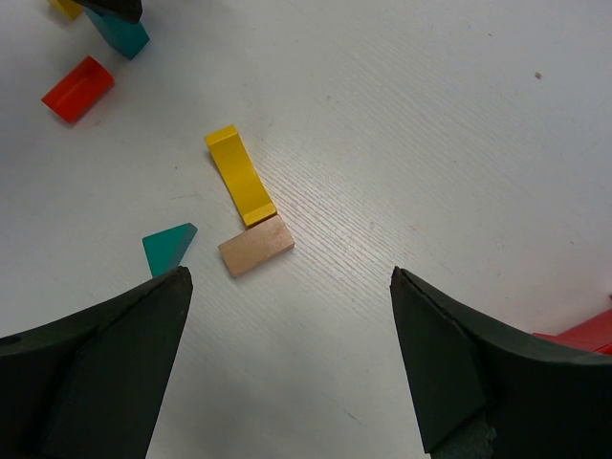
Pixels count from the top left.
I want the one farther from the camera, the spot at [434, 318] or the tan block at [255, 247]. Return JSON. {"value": "tan block at [255, 247]"}
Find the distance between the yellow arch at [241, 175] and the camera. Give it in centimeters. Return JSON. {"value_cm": 28.4}
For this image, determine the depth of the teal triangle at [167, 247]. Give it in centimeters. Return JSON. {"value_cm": 26.3}
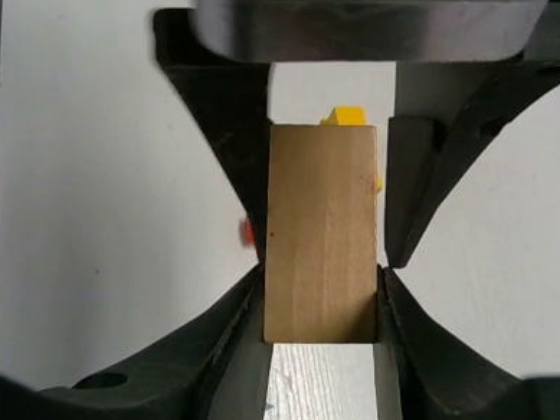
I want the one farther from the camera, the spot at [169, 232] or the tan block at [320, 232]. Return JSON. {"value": "spot at [169, 232]"}
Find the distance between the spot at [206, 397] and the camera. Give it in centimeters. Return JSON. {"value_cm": 7.3}
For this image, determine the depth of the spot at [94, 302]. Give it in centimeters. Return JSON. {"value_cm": 43.8}
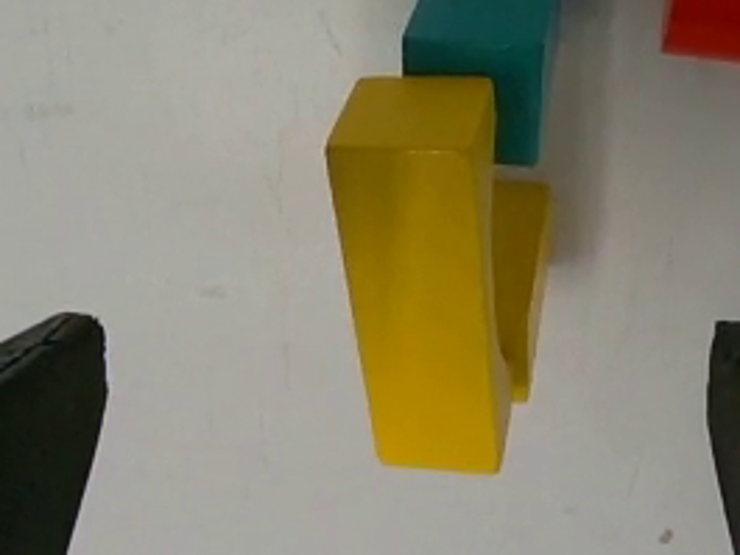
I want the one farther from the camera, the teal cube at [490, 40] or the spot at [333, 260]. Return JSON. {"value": "spot at [333, 260]"}
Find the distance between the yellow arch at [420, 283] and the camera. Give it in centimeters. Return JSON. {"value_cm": 19.1}
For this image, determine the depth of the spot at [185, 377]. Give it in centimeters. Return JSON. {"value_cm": 32.9}
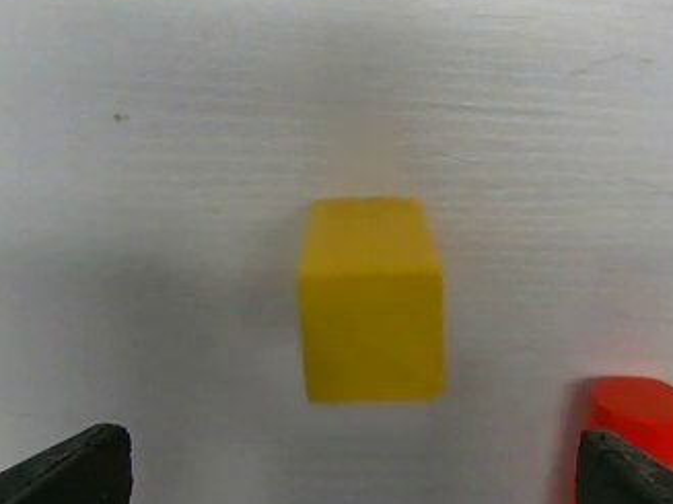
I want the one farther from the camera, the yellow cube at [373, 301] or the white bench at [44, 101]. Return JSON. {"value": "white bench"}
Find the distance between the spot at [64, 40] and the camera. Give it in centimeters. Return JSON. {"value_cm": 17.3}
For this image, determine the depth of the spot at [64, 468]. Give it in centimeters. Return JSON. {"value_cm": 12.2}
